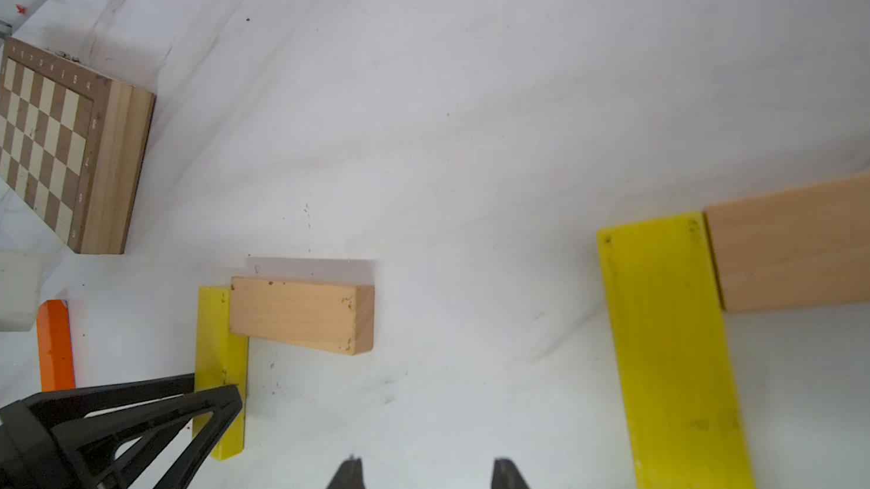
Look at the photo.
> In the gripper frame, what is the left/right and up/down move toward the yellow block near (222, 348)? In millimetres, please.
111 millimetres to the left, then 47 millimetres down
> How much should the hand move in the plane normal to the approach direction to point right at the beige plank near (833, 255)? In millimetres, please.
102 millimetres to the right, then 45 millimetres up
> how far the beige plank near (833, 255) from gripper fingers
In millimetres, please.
115 millimetres
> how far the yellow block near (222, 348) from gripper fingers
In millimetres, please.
163 millimetres
